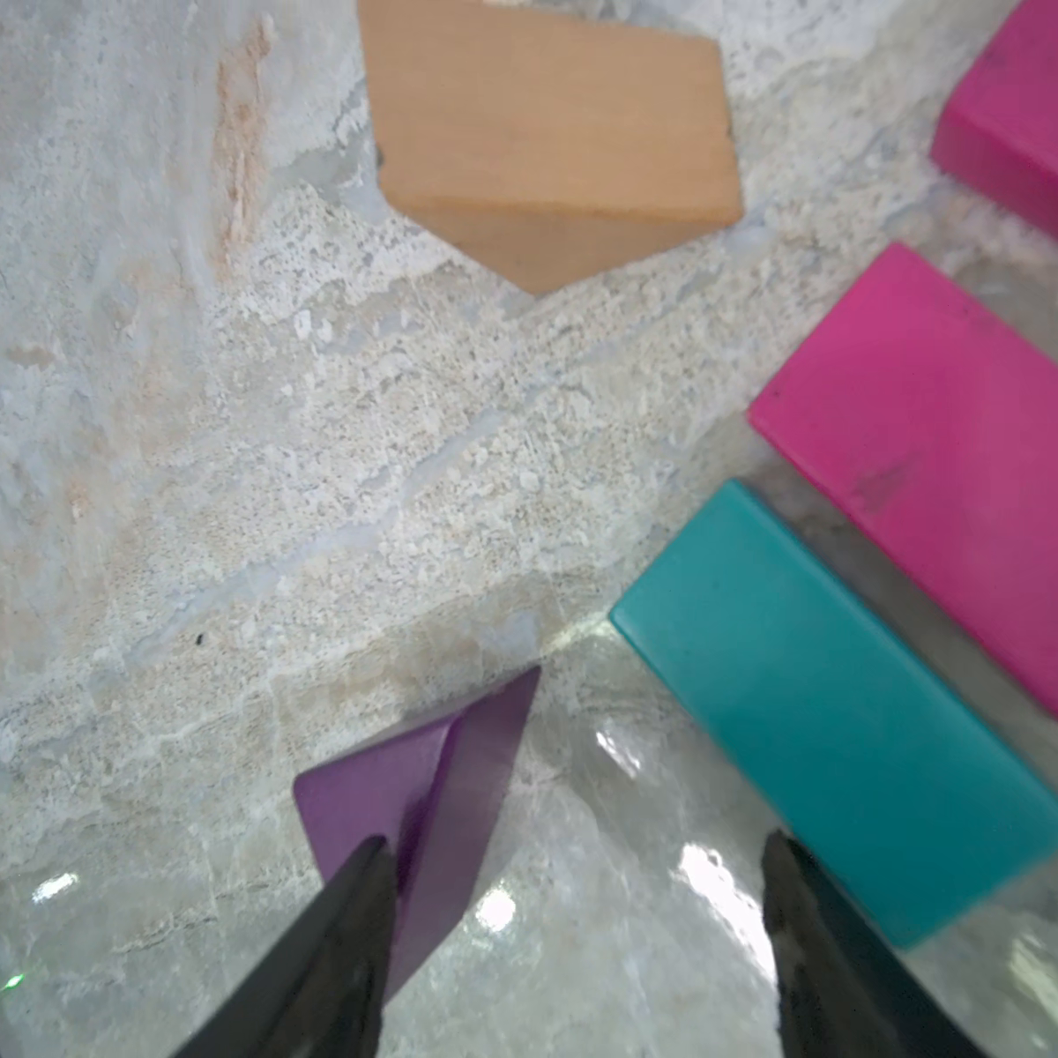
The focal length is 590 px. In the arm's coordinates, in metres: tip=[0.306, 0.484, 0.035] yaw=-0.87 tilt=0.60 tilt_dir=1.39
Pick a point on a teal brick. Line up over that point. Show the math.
Teal brick: pixel (830, 704)
Spot straight below the gripper: (632, 813)
Error right in the image: about 0.035 m
Error up in the image: about 0.027 m
Image right, in the arm's axes = (cos(yaw), sin(yaw)) = (cos(-0.87), sin(-0.87)) = (0.645, -0.764)
Image up, in the arm's axes = (-sin(yaw), cos(yaw)) = (0.764, 0.645)
Move = error right * image right + error up * image up = 0.035 * (0.645, -0.764) + 0.027 * (0.764, 0.645) = (0.043, -0.009) m
New position = tip + move = (0.306, 0.484) + (0.043, -0.009) = (0.349, 0.475) m
Distance to move = sqrt(0.043^2 + (-0.009)^2) = 0.044 m
Lined up already (within 0.02 m)? 0.044 >= 0.02, so no
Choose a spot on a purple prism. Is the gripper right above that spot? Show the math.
Purple prism: pixel (420, 796)
Spot straight below the gripper: (632, 813)
Error right in the image: about -0.026 m
Error up in the image: about 0.010 m
Image right, in the arm's axes = (cos(yaw), sin(yaw)) = (cos(-0.87), sin(-0.87)) = (0.645, -0.764)
Image up, in the arm's axes = (-sin(yaw), cos(yaw)) = (0.764, 0.645)
Move = error right * image right + error up * image up = -0.026 * (0.645, -0.764) + 0.010 * (0.764, 0.645) = (-0.009, 0.026) m
New position = tip + move = (0.306, 0.484) + (-0.009, 0.026) = (0.297, 0.510) m
Distance to move = sqrt((-0.009)^2 + 0.026^2) = 0.028 m
Lined up (within 0.02 m)? 0.028 >= 0.02, so no
